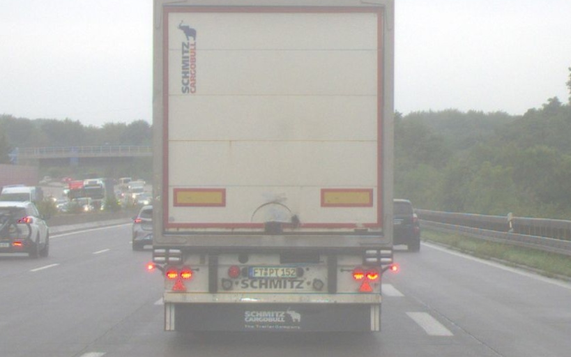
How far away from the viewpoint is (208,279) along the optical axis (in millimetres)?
24719

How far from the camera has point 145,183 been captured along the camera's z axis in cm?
2467

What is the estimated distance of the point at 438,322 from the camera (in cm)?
3054

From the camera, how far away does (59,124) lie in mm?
24419

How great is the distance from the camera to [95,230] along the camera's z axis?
80.9 feet

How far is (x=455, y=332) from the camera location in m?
28.1

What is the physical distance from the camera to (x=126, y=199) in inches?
970
